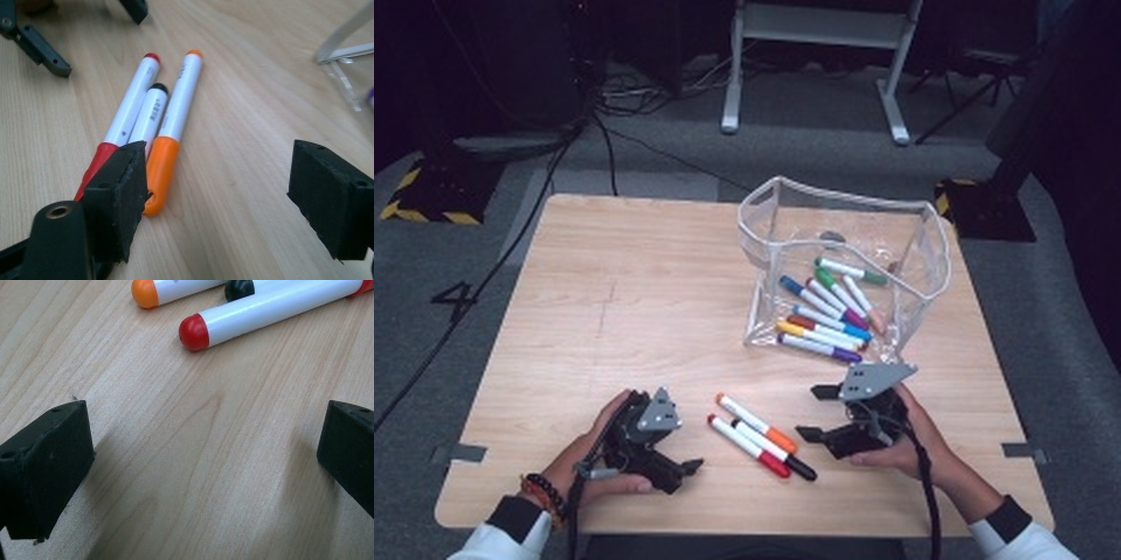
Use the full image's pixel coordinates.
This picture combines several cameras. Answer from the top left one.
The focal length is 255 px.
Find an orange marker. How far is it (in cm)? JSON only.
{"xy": [175, 123], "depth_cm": 16.7}
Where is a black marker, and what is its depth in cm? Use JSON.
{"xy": [149, 117], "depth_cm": 16.9}
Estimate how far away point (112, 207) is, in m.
0.067
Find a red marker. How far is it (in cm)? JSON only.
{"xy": [125, 119], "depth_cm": 16.9}
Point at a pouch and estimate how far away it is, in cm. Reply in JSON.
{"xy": [359, 40], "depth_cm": 23.0}
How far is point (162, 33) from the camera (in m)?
0.239
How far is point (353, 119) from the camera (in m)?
0.184
